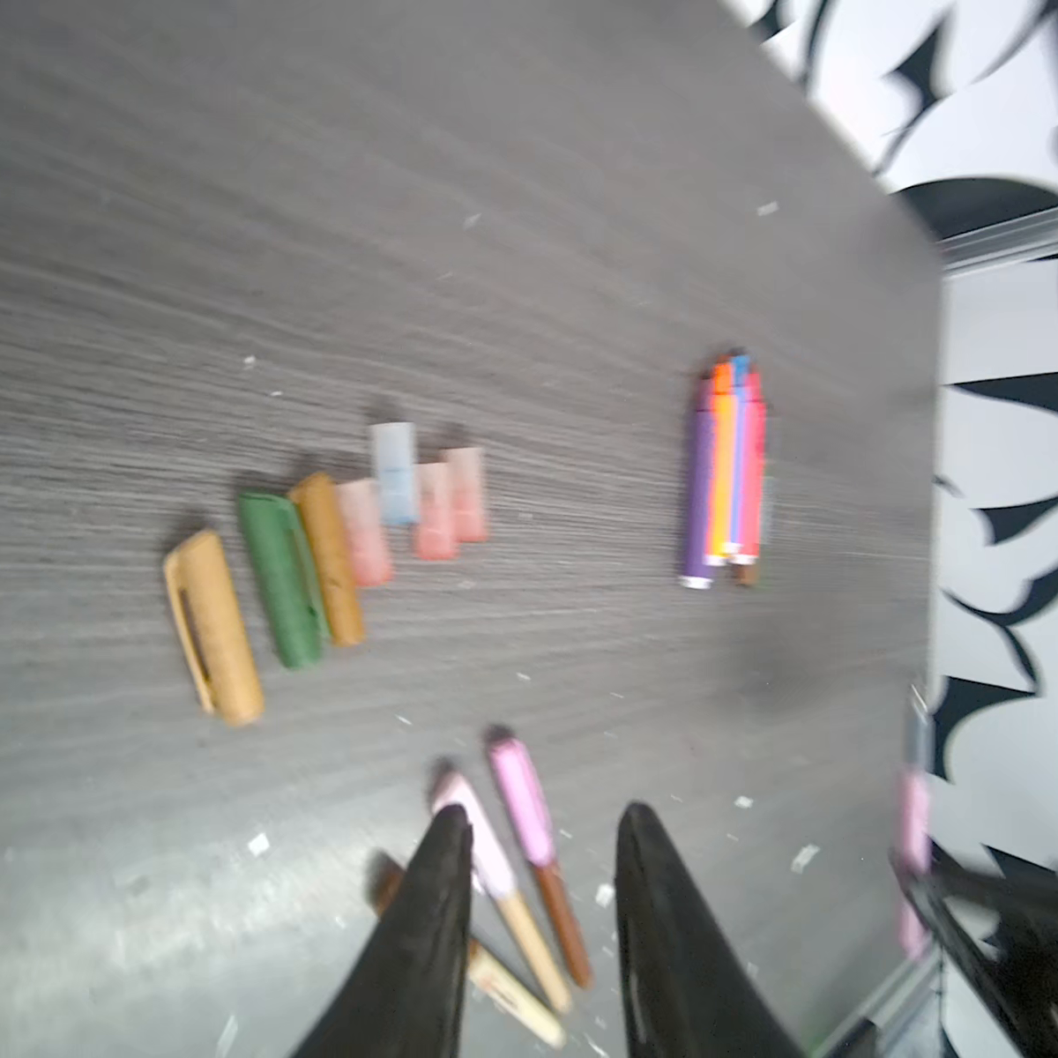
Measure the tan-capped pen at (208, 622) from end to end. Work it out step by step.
Real span ≈ 5.8 cm
Endpoints: (186, 540), (237, 725)
Apparent span = √((237 - 186)² + (725 - 540)²) = 192 px
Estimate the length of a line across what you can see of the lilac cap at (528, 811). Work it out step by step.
Real span ≈ 6.4 cm
Endpoints: (503, 739), (548, 865)
Apparent span = √((548 - 503)² + (865 - 739)²) = 134 px
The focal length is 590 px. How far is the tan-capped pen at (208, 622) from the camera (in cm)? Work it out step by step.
Depth = focal length × real span / apparent span = 590 × 5.8 / 192 = 17.8 cm
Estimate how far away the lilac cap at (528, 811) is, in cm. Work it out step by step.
Depth = focal length × real span / apparent span = 590 × 6.4 / 134 = 28.2 cm
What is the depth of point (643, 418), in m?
0.337
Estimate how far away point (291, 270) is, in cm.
21.1
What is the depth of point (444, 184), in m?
0.252
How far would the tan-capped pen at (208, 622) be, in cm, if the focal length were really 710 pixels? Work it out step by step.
Depth = focal length × real span / apparent span = 710 × 5.8 / 192 = 21.4 cm
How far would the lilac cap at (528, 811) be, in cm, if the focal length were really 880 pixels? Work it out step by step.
Depth = focal length × real span / apparent span = 880 × 6.4 / 134 = 42.0 cm
